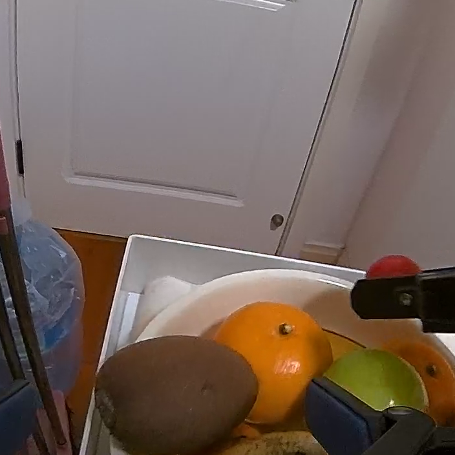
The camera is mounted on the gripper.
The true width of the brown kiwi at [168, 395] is 6.4 cm.
